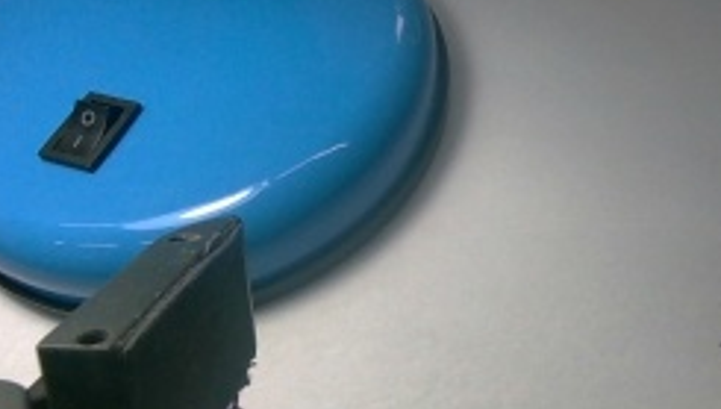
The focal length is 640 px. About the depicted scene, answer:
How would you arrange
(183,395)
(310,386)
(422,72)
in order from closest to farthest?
1. (183,395)
2. (310,386)
3. (422,72)

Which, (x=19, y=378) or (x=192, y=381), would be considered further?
(x=19, y=378)

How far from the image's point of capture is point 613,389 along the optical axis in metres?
0.128

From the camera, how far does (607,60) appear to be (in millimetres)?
182

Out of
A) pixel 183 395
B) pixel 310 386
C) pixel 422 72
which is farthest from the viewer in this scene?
pixel 422 72

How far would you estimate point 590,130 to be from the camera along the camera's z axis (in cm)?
16.9

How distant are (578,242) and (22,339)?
0.446 ft

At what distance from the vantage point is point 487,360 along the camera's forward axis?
13.7cm

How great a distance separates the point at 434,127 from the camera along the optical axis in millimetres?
171

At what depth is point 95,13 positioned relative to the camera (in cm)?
18.9

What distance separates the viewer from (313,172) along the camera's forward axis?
0.149 m

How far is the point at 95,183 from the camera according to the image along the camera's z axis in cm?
15.4

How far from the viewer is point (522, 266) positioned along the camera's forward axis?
149 mm

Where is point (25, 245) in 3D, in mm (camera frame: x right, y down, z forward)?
(-73, 10, 151)

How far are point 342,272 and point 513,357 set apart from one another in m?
0.046

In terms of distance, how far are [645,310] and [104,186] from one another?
0.412 ft

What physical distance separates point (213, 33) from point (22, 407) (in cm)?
12.8

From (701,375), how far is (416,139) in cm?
8.7

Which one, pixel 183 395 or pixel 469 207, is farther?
pixel 469 207

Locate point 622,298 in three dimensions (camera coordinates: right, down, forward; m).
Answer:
(0.060, 0.022, 0.140)

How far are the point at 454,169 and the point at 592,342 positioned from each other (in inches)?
2.30

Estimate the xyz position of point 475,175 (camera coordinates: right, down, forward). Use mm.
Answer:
(30, -8, 167)
